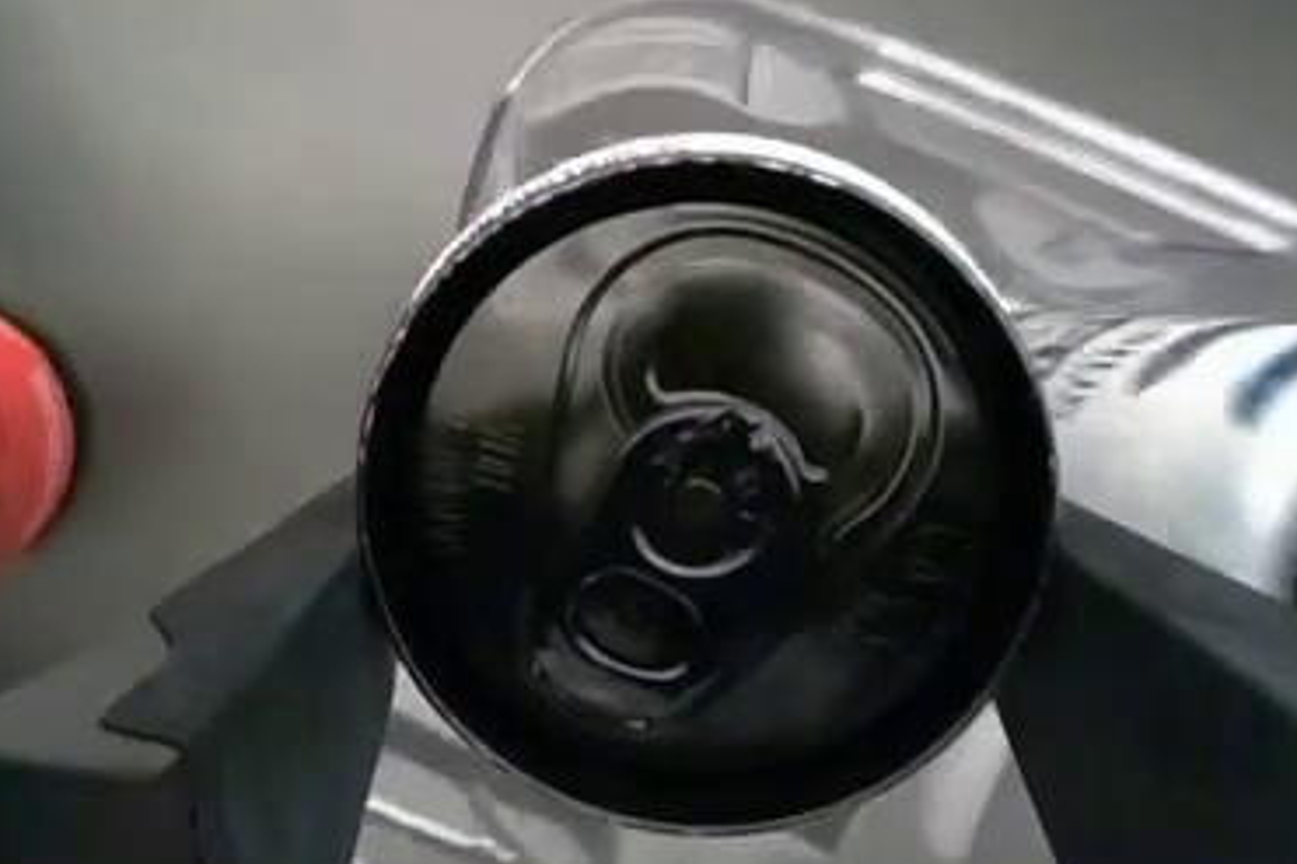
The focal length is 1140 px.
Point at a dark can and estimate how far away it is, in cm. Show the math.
Position in the image: (707, 435)
Opposite edges: (563, 797), (853, 168)
Span in pixels = √((853 − 563)² + (797 − 168)²) = 693 px
Physical span ≈ 5.6 cm
Distance from the camera = focal length × physical span / span in pixels = 1140 × 5.6 / 693 = 9.2 cm
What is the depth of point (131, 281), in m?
0.268
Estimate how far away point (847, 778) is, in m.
0.093
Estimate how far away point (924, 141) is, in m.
0.267
